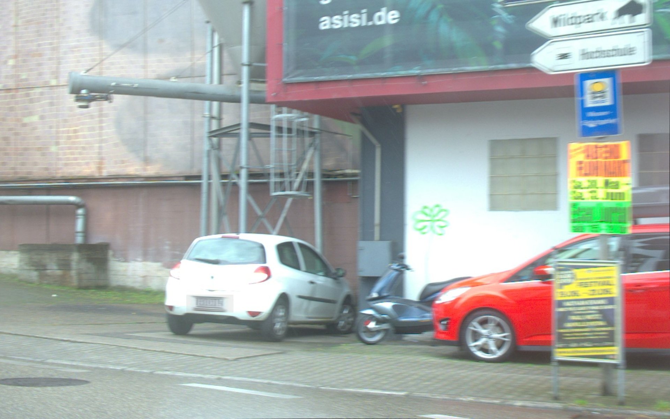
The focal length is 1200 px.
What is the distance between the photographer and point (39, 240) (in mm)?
27582

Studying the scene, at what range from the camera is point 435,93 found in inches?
618

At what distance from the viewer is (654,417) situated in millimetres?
10304

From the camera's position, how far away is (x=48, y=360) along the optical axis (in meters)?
13.7

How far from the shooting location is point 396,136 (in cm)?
1700

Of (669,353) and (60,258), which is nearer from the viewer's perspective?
(669,353)

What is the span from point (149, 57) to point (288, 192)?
7.45 m

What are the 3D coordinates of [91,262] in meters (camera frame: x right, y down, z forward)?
(-5.43, 1.28, 26.86)

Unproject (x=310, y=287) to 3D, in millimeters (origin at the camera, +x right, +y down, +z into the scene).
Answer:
(-328, 1177, 17300)

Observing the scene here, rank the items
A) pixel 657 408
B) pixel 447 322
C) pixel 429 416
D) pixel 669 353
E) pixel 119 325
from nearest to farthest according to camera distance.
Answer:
pixel 429 416, pixel 657 408, pixel 669 353, pixel 447 322, pixel 119 325

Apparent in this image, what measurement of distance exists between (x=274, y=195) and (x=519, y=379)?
565 inches

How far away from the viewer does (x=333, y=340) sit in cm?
1719

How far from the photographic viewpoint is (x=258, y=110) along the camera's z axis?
2277 centimetres

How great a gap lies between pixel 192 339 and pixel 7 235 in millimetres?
14691

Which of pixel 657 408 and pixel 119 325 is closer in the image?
pixel 657 408

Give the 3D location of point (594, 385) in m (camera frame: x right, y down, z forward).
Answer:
(2.62, 1.79, 11.98)

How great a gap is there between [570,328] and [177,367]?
4.46 metres

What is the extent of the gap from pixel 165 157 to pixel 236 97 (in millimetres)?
4585

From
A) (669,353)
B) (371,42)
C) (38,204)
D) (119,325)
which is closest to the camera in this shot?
(669,353)

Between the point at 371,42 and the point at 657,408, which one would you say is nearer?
the point at 657,408

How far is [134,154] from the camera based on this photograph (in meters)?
28.1

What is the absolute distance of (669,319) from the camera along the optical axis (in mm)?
13173

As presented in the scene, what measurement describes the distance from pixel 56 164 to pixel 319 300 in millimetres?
13355
